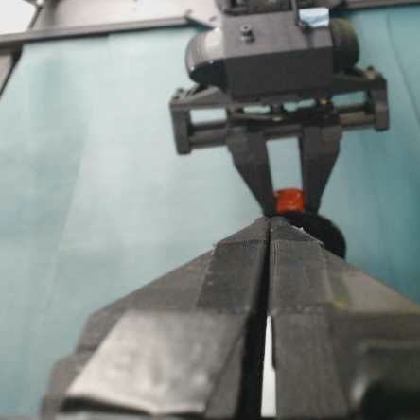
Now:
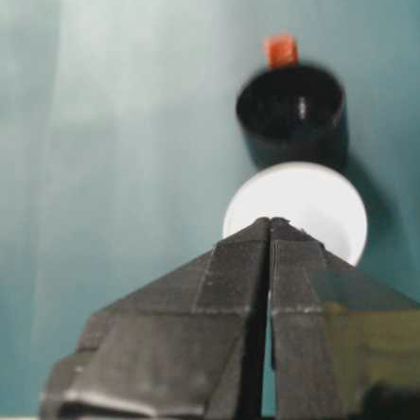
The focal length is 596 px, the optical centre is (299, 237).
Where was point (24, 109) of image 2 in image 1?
[34, 237]
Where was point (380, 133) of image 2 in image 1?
hidden
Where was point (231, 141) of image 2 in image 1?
hidden
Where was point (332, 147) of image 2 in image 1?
hidden
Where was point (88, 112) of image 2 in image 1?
[95, 245]
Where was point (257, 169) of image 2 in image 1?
hidden
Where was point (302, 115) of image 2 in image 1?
hidden
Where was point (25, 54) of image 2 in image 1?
[44, 187]
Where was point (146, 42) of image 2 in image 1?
[158, 187]
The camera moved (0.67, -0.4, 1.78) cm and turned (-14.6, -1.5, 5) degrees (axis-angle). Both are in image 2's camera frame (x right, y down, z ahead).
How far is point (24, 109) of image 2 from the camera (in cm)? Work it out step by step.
In image 1: (34, 237)
Lens distortion: too large to triangulate
Depth ≈ 49.4 cm
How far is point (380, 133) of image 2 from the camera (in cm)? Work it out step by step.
In image 1: hidden, so can't triangulate
Depth ≈ 43.2 cm
